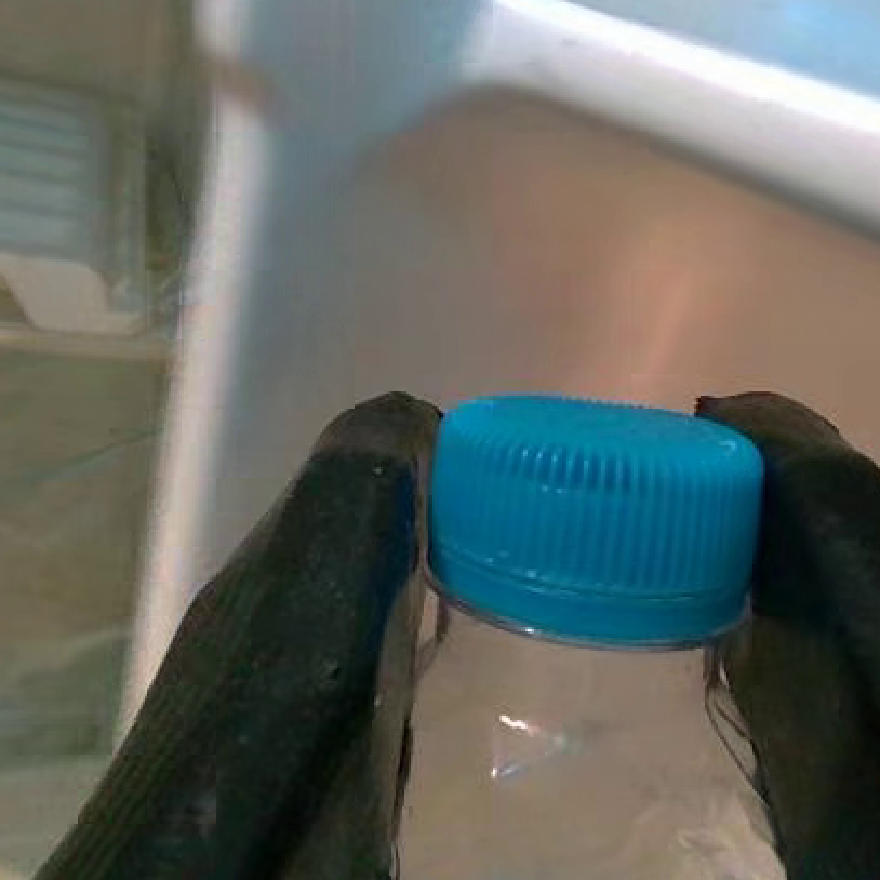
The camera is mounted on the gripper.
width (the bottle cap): 2.9cm
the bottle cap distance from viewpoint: 7.2cm
